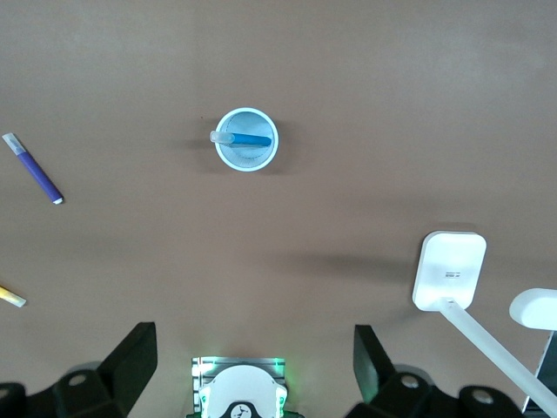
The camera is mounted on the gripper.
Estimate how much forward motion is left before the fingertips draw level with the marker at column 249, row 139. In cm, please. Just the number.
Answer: 37.2
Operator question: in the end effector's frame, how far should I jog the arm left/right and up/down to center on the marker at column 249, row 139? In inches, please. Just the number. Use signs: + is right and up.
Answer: -1.3, 5.0
